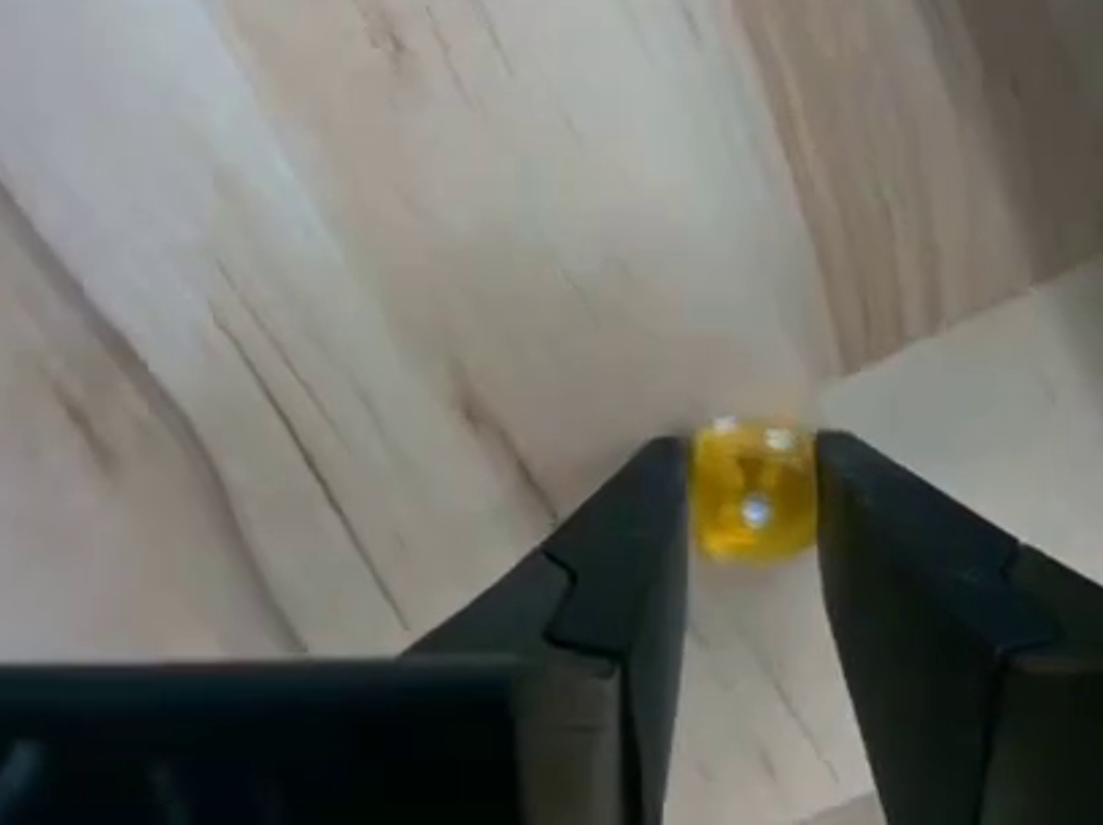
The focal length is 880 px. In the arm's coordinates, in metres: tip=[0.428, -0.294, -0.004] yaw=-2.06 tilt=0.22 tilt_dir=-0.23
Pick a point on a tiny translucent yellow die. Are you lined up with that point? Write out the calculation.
Tiny translucent yellow die: pixel (756, 478)
Where the gripper would land: (767, 481)
Gap right in the picture: about -0.001 m
Gap up in the picture: about 0.003 m
Picture right, in the arm's axes = (cos(yaw), sin(yaw)) = (cos(-2.06), sin(-2.06)) = (-0.470, -0.883)
Picture up, in the arm's axes = (-sin(yaw), cos(yaw)) = (0.883, -0.470)
Move = gap right * picture right + gap up * picture up = -0.001 * (-0.470, -0.883) + 0.003 * (0.883, -0.470) = (0.003, -0.001) m
Goal = tip + move = (0.428, -0.294) + (0.003, -0.001) = (0.431, -0.295) m
Length of the move = sqrt(0.003^2 + (-0.001)^2) = 0.003 m
Lined up (within 0.02 m)? 0.003 < 0.02, so yes
